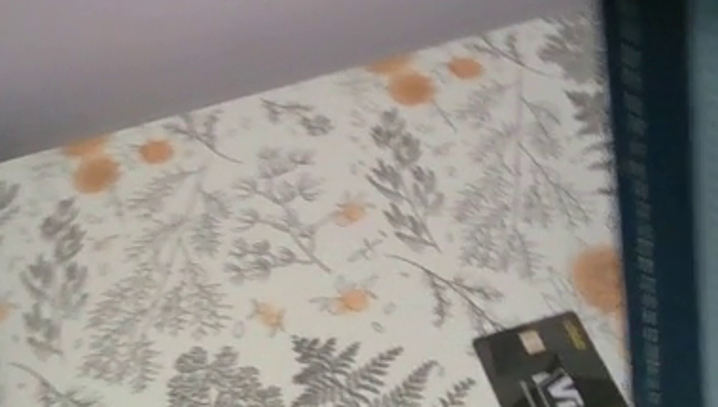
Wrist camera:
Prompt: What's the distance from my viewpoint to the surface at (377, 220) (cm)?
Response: 45.4 cm.

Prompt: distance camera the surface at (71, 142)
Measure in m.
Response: 0.563 m.

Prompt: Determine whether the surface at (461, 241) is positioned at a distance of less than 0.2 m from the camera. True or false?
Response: False.

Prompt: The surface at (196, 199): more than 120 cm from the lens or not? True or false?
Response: False.

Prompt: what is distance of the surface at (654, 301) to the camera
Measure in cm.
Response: 10.4 cm.

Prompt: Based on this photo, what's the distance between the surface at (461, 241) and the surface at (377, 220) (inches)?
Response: 1.9 in.

